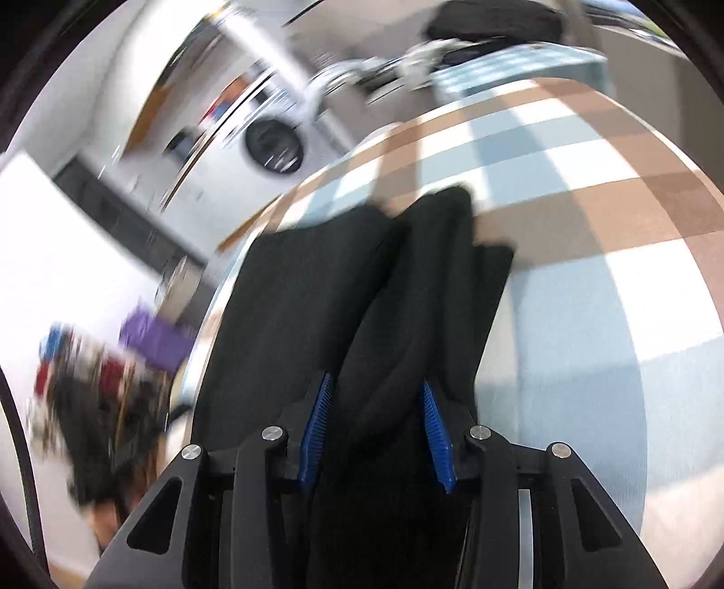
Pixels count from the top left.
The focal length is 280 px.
Prompt: How far is point (x=152, y=176) from me, looking through this camera?
Response: 213.6 cm

Prompt: how far is it point (x=152, y=176) to point (x=527, y=420)
Response: 367.9 cm

Prompt: Please report the distance between the lens and point (x=527, y=420).
Response: 11.9 cm

Prompt: distance from point (x=273, y=188) to point (x=452, y=94)?
Response: 179.9 cm

Prompt: Tell me the distance from the viewpoint to point (x=181, y=474).
Response: 5.4 cm

